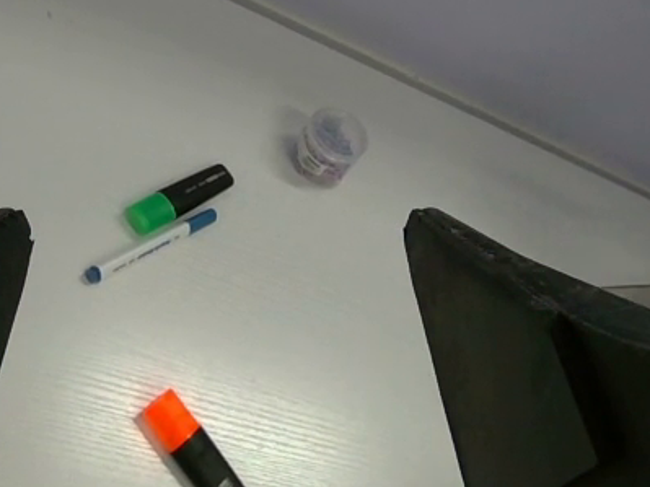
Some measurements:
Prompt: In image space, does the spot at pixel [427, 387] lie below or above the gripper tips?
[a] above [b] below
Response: [b]

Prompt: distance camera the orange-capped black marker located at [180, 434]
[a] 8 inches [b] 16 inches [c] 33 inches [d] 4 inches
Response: [b]

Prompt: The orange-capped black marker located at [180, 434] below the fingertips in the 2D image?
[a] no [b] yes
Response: [b]

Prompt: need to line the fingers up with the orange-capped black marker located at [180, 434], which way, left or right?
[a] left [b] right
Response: [a]

